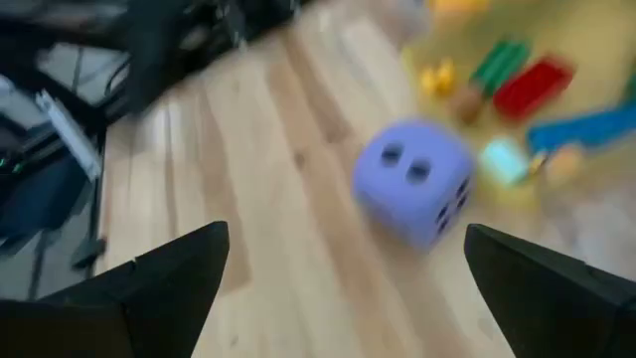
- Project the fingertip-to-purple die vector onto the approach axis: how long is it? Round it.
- Measured along the approach axis, the fingertips are short of the purple die by 14 centimeters.
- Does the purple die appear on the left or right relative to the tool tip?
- In the photo, the purple die is found to the right of the gripper.
